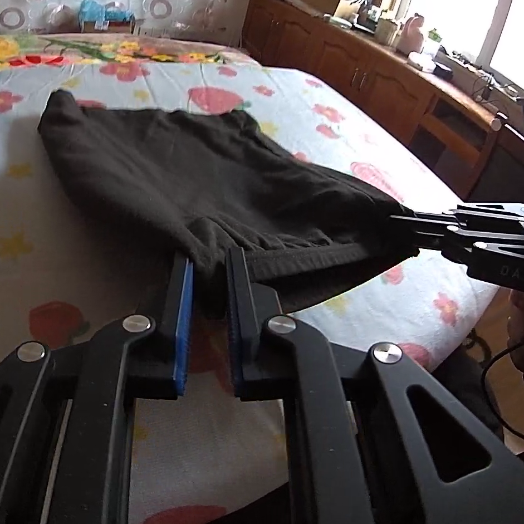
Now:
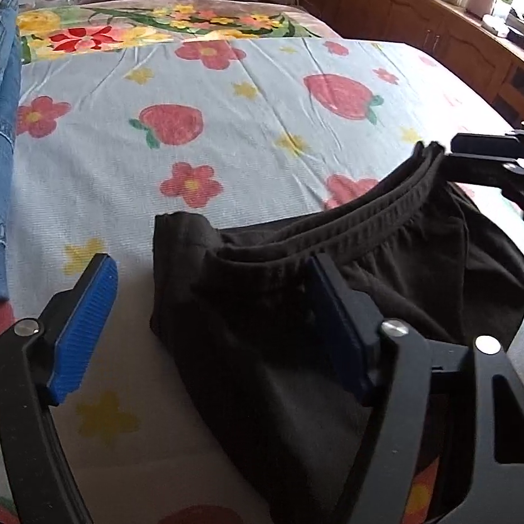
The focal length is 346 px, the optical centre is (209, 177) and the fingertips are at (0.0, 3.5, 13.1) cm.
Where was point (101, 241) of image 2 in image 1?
[30, 165]
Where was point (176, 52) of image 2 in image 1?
[100, 69]
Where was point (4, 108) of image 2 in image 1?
out of view
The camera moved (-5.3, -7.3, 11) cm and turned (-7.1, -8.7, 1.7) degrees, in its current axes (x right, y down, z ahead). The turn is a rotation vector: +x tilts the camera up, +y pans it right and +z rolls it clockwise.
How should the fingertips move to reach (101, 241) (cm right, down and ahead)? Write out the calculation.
In image 1: (30, 165)
Lens distortion: significant, but it mostly cancels in the depth
With the camera's turn undone = (30, 165) rotated by (7.1, 8.7, -1.7) degrees = (90, 128)
Disparity in y = 128 - 241 = -113 px
Pixels from centre = 128 - 177 = -49 px
Depth = (focal length × move down - pixels from centre × move ahead) / disparity = (346 × (-7.3) - (-49) × 11) / (-113) = (-2525.8 - (-539)) / (-113) = -1986.8 / (-113) = 17.6 cm
Right of the camera ≈ -5.8 cm
Down from the camera ≈ 3.4 cm
Offset = (right, down, depth) - fingertips = (-5.8, 3.4, 17.6) - (0.0, 3.5, 13.1) = (-5.8, -0.1, 4.5) cm
Between the fingers? no
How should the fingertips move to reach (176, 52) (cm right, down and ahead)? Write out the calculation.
In image 1: (100, 69)
Lens distortion: too large to triangulate
Estimated depth ≈ 31.4 cm
Right of the camera ≈ -3.1 cm
Down from the camera ≈ -12.0 cm
Offset = (right, down, depth) - fingertips = (-3.1, -12.0, 31.4) - (0.0, 3.5, 13.1) = (-3.1, -15.5, 18.3) cm
Between the fingers? no
